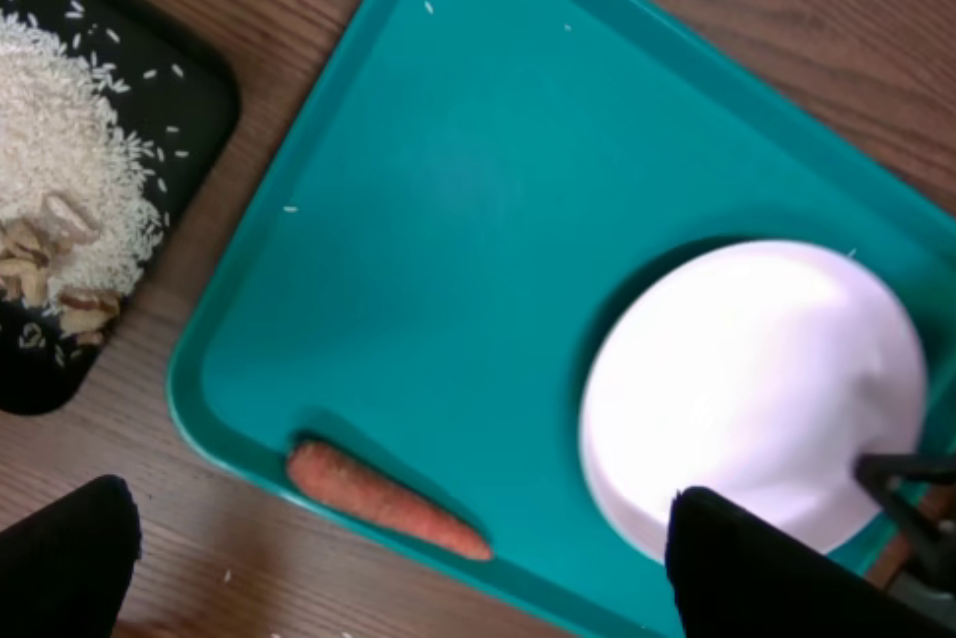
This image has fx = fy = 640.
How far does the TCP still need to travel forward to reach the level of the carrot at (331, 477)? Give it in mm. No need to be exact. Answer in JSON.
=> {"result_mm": 171}
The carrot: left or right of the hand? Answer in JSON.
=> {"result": "left"}
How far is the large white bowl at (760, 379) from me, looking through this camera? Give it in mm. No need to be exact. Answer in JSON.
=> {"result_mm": 356}
